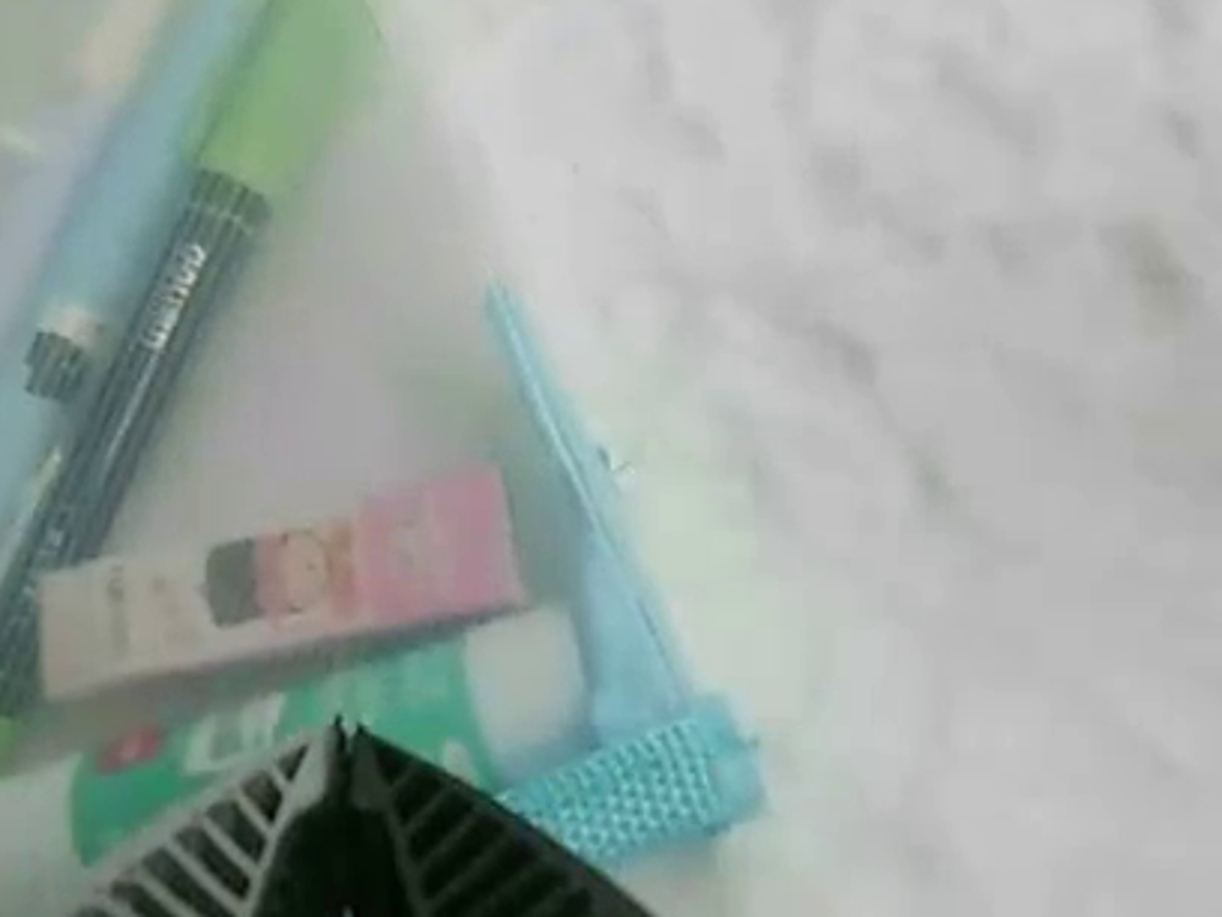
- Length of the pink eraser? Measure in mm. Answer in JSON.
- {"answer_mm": 61}
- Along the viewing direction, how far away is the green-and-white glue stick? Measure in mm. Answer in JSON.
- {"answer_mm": 146}
